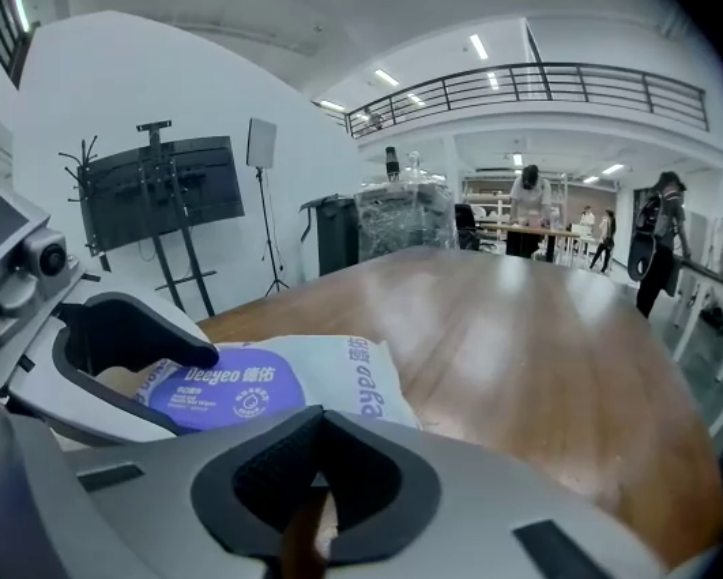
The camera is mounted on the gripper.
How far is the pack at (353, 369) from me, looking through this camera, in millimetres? roughly 129 millimetres
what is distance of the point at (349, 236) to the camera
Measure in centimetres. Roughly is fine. roughly 174 centimetres
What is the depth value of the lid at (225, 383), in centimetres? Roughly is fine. roughly 11 centimetres
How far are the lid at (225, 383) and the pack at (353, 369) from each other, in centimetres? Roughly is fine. roughly 9 centimetres
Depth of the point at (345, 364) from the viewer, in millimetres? roughly 132 millimetres
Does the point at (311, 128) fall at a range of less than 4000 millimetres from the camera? yes
